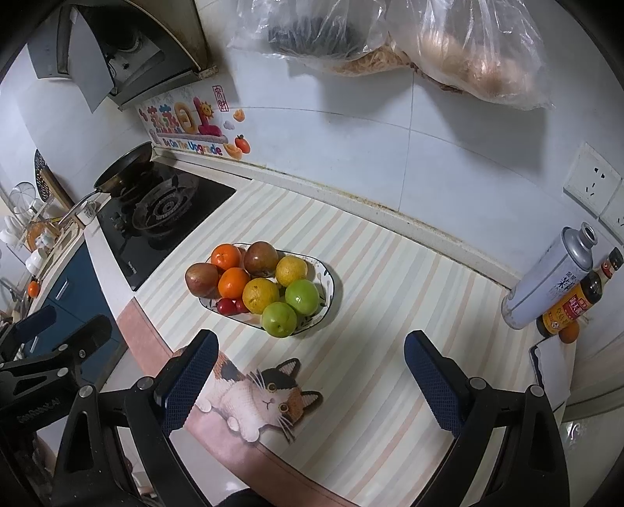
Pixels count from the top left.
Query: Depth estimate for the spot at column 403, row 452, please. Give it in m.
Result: about 0.259 m
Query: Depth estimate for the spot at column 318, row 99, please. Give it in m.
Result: about 0.356 m
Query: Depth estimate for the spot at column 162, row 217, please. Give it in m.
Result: about 0.595 m
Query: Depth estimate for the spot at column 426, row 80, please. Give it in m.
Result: about 0.226 m
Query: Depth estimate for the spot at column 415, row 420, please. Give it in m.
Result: about 0.285 m
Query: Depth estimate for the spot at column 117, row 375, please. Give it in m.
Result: about 1.107 m
